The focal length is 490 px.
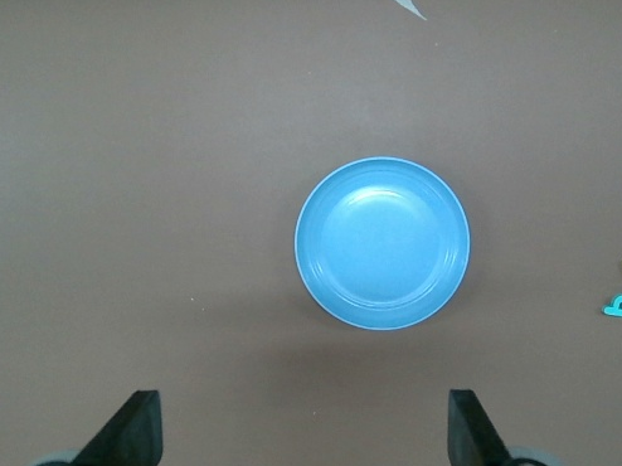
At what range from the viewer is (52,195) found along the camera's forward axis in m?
0.603

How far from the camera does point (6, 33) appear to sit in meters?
0.590

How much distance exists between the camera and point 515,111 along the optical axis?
54.7 centimetres

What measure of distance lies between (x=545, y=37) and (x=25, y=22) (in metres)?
0.612

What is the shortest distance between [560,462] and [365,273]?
0.328 meters

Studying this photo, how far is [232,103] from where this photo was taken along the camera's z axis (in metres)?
0.574

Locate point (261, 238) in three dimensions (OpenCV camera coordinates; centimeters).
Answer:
(-5.8, 0.6, 58.5)

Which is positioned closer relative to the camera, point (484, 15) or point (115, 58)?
point (484, 15)

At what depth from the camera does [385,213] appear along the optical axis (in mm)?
565

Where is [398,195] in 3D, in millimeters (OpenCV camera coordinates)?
(102, -43, 561)

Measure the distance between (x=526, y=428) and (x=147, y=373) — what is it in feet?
1.523

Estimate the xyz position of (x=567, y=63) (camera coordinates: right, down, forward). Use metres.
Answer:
(0.294, -0.195, 0.536)

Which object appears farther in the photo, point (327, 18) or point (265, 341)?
point (265, 341)

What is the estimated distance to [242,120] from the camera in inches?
22.63

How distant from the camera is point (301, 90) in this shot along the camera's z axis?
0.566 meters

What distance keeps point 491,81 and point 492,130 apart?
0.185ft

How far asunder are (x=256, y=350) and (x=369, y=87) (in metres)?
0.341

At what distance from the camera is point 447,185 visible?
535 millimetres

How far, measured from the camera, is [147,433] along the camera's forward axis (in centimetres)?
14.5

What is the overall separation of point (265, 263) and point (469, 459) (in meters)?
0.472

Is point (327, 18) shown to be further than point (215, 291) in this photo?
No
